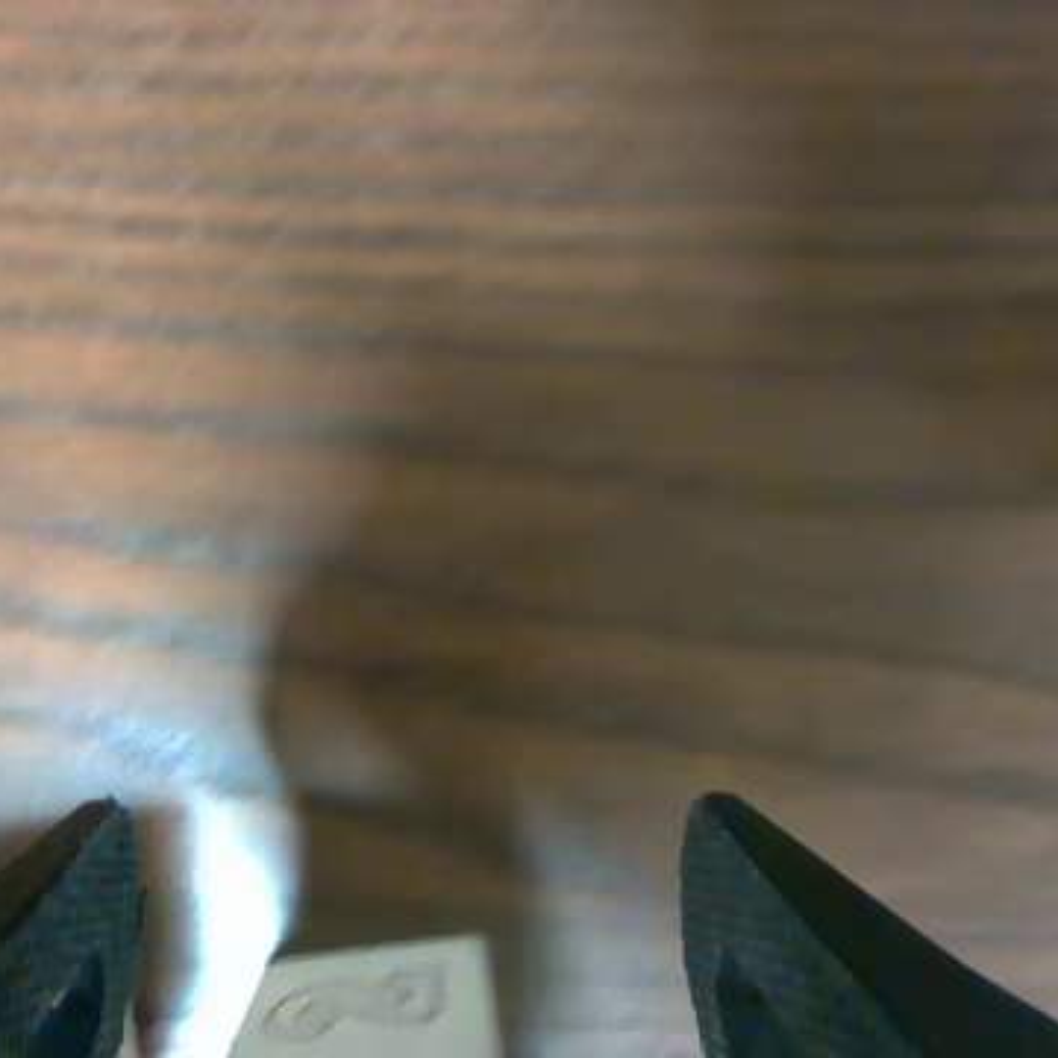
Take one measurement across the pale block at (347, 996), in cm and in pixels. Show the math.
Real size ~ 3.1 cm
Edge pixels: (257, 996), (495, 996)
Size in the image = 495 - 257 = 238 px
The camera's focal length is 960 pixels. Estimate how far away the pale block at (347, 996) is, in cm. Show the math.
Distance = focal length * real size / size in the image = 960 * 3.1 / 238 = 12.5 cm
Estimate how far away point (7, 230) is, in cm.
12.8
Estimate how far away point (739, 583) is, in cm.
12.0
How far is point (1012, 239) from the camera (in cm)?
11.9
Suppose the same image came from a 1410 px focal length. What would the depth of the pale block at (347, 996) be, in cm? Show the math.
Distance = focal length * real size / size in the image = 1410 * 3.1 / 238 = 18.4 cm
